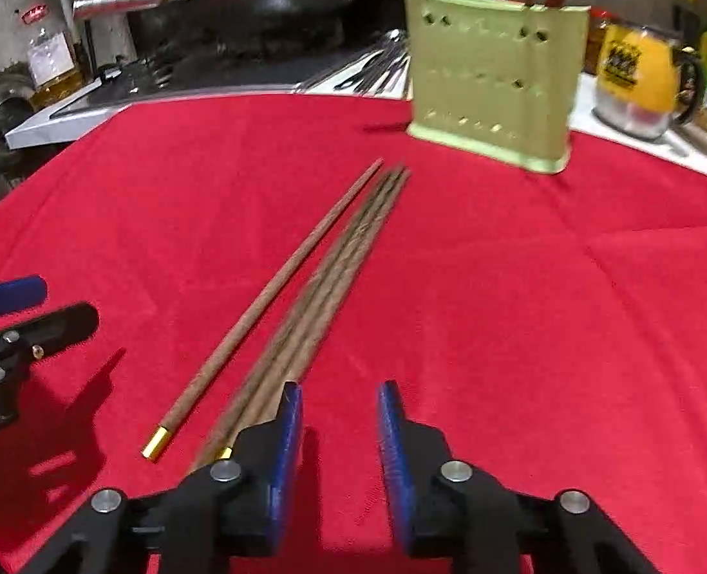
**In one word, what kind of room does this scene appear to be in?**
Kitchen

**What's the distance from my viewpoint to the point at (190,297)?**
About 8.1 in

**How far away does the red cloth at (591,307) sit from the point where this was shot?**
About 7.2 in

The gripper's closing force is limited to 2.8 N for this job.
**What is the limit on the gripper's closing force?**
The closing force is limited to 2.8 N.

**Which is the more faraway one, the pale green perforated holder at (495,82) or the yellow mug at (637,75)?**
The yellow mug

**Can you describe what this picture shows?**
A robot gripper reaches over a red cloth where several brown chopsticks lie near a pale green perforated holder, with kitchen items in the background.

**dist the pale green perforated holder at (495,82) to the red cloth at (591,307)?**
About 7.1 in

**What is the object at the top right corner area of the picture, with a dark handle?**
A yellow mug

